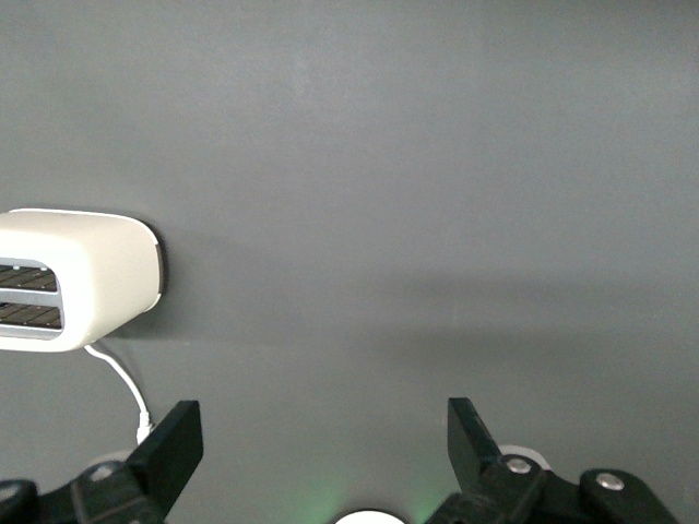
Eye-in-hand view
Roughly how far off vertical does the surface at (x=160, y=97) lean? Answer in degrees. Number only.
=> 90
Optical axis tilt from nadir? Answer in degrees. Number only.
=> 14
